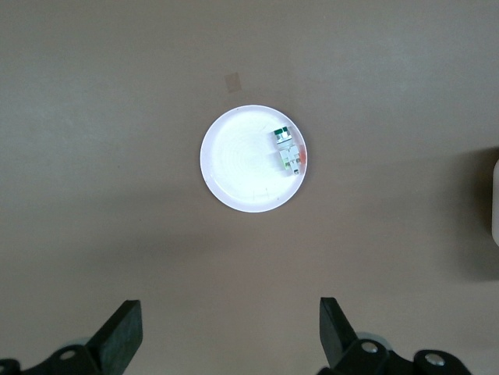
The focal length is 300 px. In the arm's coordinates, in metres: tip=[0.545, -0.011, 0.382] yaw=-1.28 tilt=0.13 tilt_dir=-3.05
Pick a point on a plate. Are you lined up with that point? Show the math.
Plate: pixel (245, 173)
Spot straight below the gripper: (251, 179)
Offset right in the image ≈ -0.011 m
Offset up in the image ≈ 0.011 m
Image right, in the arm's axes = (cos(yaw), sin(yaw)) = (cos(-1.28), sin(-1.28)) = (0.287, -0.958)
Image up, in the arm's axes = (-sin(yaw), cos(yaw)) = (0.958, 0.287)
Move = offset right × image right + offset up × image up = -0.011 × (0.287, -0.958) + 0.011 × (0.958, 0.287) = (0.007, 0.014) m
Target = tip + move = (0.545, -0.011) + (0.007, 0.014) = (0.552, 0.003) m
Distance to move = √(0.007² + 0.014²) = 0.016 m
Lined up (within 0.02 m)? 0.016 < 0.02, so yes
